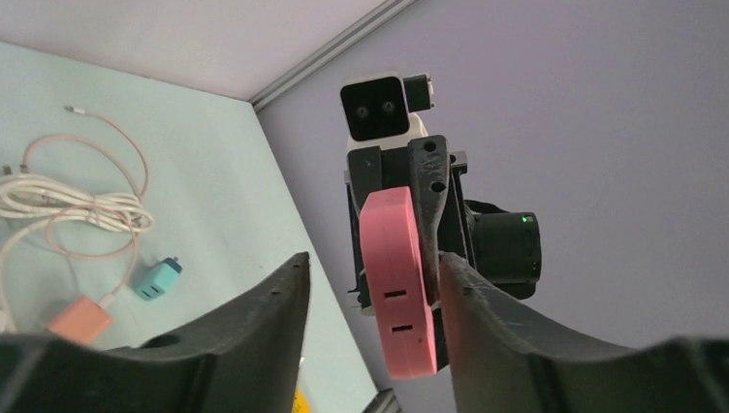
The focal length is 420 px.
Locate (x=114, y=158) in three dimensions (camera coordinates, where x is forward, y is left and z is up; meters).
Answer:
(0.601, 0.354, 0.068)

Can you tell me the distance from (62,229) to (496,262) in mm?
492

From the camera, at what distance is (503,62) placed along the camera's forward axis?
2.586 feet

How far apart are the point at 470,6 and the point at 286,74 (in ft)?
1.374

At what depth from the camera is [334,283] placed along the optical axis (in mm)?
946

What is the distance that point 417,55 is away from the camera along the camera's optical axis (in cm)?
85.3

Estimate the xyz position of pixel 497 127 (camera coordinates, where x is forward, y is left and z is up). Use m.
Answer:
(0.800, -0.259, 0.153)

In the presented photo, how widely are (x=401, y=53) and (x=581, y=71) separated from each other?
347 millimetres

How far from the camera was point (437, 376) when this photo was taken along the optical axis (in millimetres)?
886

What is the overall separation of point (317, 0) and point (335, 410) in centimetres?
74.1

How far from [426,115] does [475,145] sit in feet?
0.392

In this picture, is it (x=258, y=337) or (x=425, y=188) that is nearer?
(x=258, y=337)

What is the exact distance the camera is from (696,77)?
67.0 cm

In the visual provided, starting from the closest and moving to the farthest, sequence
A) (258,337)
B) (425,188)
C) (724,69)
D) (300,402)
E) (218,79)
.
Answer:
1. (258,337)
2. (425,188)
3. (300,402)
4. (724,69)
5. (218,79)

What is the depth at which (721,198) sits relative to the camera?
0.667 meters

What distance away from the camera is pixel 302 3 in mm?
737

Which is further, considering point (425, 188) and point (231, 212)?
point (231, 212)

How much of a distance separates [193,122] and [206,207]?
0.578 feet

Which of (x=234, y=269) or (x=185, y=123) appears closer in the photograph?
(x=234, y=269)

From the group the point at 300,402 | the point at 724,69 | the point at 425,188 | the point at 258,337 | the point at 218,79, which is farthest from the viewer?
the point at 218,79

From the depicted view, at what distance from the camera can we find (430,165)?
237 millimetres

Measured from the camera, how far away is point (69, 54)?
60.7cm

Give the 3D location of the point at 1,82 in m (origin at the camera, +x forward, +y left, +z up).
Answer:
(0.513, 0.436, 0.149)
